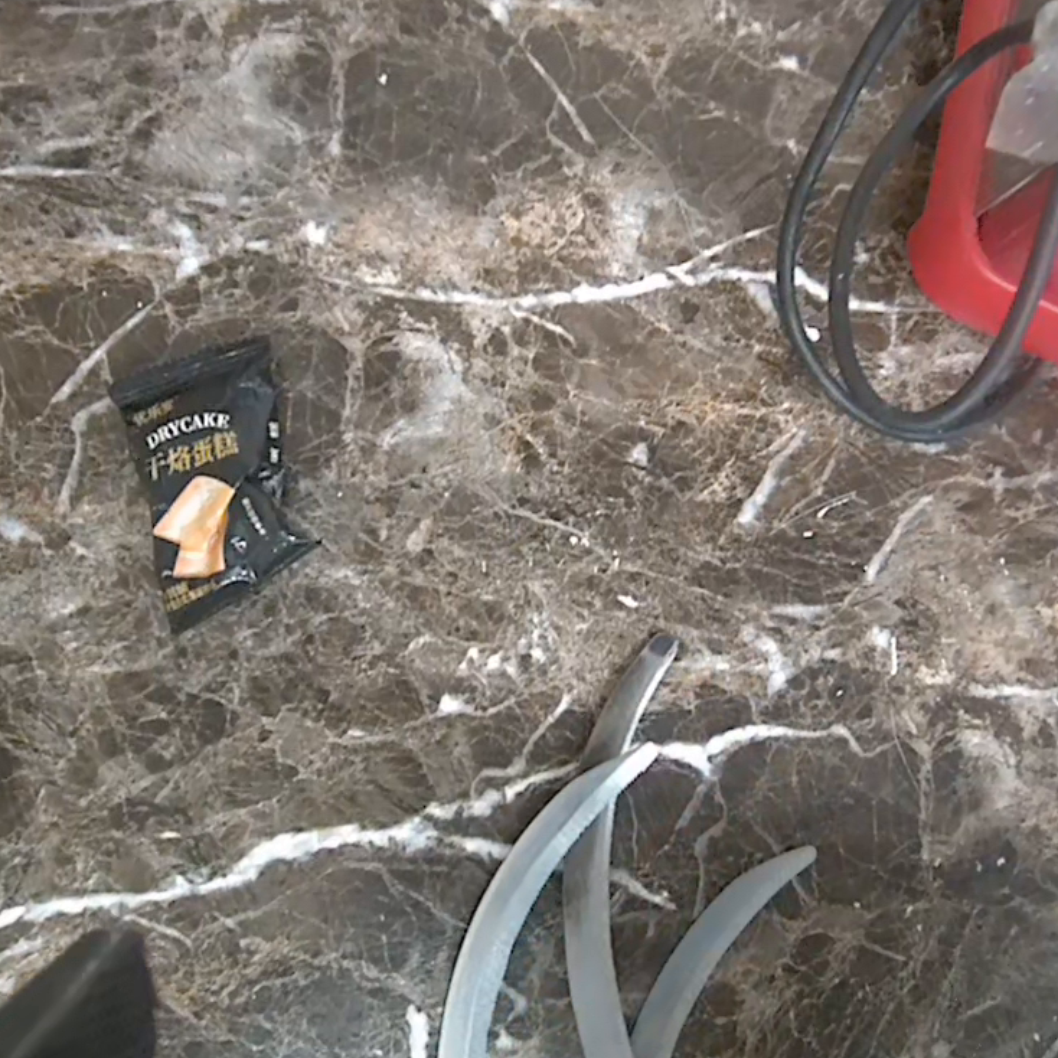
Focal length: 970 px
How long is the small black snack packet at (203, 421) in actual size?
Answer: About 7.6 cm, I think.
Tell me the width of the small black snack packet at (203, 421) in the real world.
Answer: Approximately 4.2 cm.
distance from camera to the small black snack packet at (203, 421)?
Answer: About 31.1 cm.
